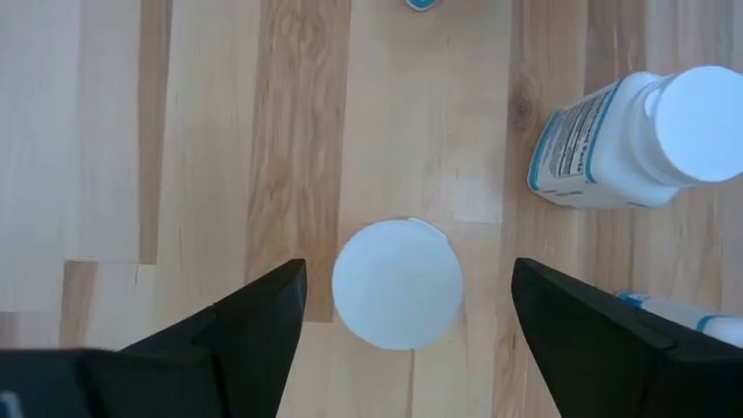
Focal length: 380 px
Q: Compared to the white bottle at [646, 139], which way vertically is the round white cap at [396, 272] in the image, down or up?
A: down
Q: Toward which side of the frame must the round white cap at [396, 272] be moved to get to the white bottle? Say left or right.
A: right
